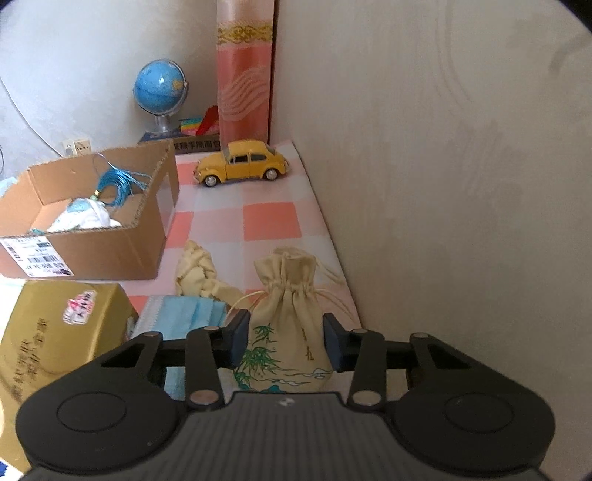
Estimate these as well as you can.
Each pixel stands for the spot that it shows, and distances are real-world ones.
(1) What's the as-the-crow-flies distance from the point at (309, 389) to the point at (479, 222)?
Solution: 0.133m.
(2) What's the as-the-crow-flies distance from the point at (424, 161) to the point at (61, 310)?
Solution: 0.219m.
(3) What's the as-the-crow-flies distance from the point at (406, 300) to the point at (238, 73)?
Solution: 0.694m.
